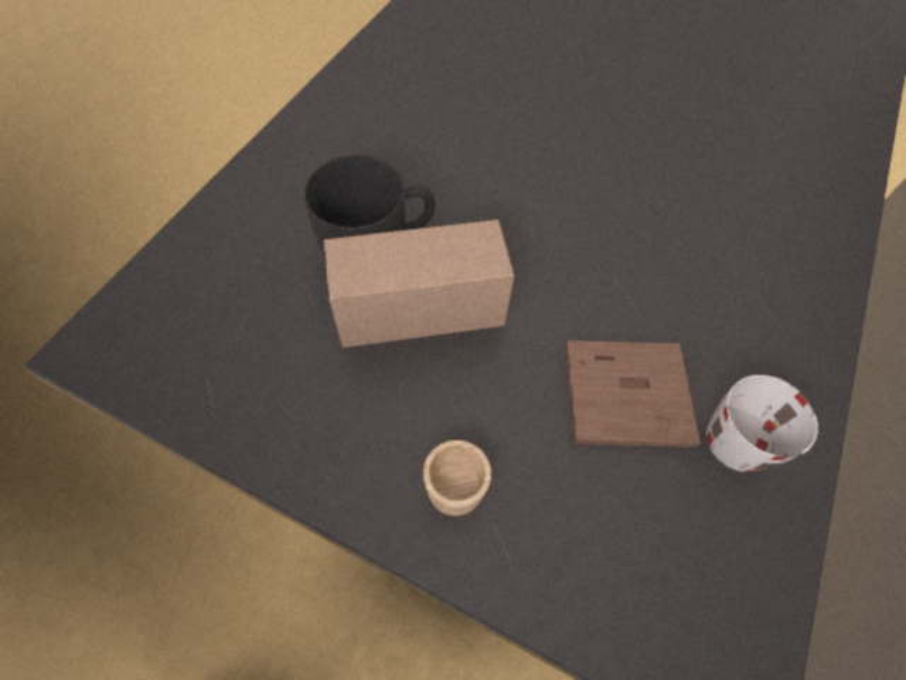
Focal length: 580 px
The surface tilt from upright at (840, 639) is 0°.
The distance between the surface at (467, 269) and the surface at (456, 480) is 6.6 inches.
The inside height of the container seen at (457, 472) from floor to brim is 1.3 inches.
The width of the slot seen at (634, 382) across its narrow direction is 0.4 inches.
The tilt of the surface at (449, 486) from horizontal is 0°.
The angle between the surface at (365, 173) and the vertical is 1°.
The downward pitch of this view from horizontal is 60°.
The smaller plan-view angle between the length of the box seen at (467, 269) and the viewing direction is 77°.
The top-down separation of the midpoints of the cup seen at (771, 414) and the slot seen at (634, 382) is 3.8 inches.
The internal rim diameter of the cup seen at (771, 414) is 2.5 inches.
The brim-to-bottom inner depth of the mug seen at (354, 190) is 3.0 inches.
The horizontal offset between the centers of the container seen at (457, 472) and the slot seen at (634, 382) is 7.0 inches.
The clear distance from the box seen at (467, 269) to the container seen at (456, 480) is 4.5 inches.
